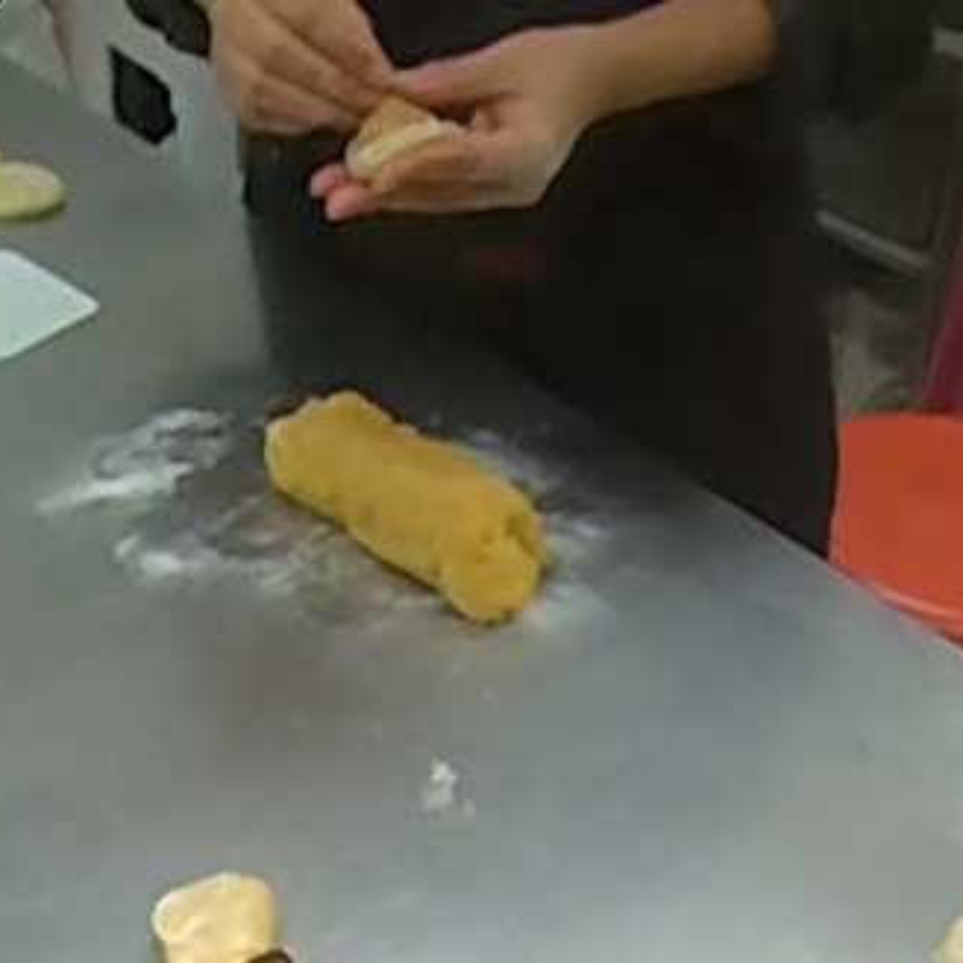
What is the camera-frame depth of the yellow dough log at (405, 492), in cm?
82.8
